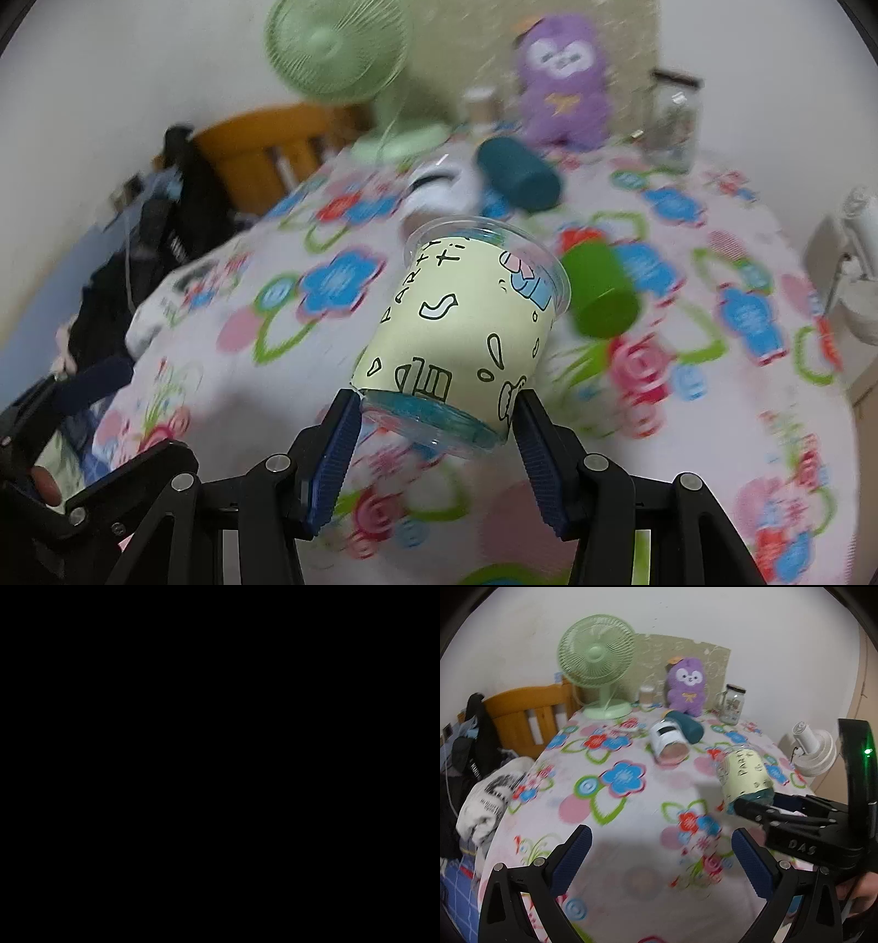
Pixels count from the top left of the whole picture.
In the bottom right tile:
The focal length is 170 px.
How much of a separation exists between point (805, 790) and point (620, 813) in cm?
45.0

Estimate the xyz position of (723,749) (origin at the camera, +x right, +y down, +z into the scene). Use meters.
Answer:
(0.162, -0.075, 0.409)

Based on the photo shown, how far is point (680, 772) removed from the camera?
321mm

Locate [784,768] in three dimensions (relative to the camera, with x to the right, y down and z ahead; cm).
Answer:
(35.2, -2.9, 38.5)

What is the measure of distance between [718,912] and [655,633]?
0.73 m

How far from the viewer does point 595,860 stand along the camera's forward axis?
7.18 inches

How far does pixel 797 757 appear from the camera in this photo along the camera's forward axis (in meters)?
0.64

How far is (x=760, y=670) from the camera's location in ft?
1.70

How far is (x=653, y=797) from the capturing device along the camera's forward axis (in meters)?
0.27

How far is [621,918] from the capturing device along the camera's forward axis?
13.3 centimetres

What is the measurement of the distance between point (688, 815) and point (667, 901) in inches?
5.14

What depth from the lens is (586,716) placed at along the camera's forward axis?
1.588ft

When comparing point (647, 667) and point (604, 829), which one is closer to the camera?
point (604, 829)

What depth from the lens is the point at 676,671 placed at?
0.49 m

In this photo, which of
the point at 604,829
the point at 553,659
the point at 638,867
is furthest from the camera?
the point at 553,659

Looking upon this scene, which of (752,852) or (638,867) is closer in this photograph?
(752,852)

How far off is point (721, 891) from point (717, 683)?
0.68m
